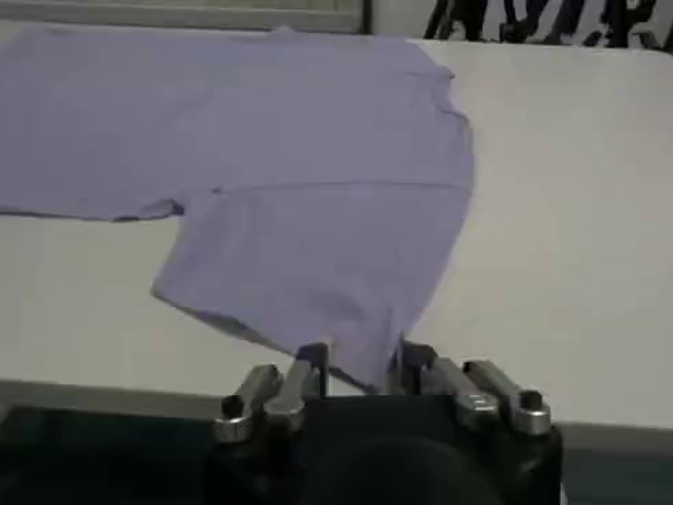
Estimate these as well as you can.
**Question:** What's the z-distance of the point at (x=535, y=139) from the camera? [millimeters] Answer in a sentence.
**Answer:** In camera coordinates, the point at (x=535, y=139) has a depth of 391 millimeters.

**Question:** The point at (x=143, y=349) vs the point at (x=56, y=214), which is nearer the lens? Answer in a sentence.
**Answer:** The nearer to the camera, of the point at (x=143, y=349) and the point at (x=56, y=214), is the point at (x=143, y=349).

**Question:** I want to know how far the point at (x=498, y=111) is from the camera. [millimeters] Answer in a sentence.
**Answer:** Measured from the camera, the point at (x=498, y=111) is 426 millimeters away.

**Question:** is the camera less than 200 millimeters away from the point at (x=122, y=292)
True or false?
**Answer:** False

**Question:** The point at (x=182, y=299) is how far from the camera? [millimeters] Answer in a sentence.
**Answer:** The photo places the point at (x=182, y=299) at a depth of 251 millimeters.

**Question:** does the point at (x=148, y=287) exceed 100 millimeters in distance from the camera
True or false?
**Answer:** True

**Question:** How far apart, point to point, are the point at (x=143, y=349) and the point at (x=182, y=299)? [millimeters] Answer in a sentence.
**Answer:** The distance from the point at (x=143, y=349) to the point at (x=182, y=299) is 34 millimeters.

